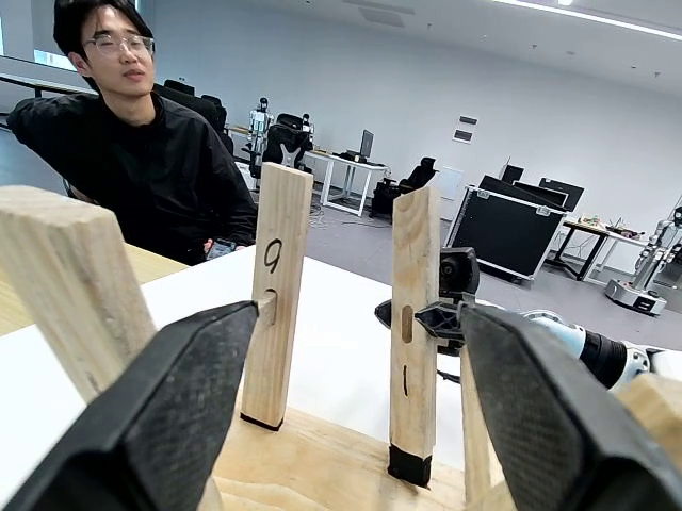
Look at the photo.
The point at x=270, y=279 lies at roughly 24.4 centimetres from the camera.
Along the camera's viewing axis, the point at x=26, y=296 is 8.4 centimetres out.
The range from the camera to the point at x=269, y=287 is 24.5 centimetres.
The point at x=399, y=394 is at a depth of 27.0 centimetres.
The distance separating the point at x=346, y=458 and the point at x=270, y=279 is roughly 17.0 centimetres.
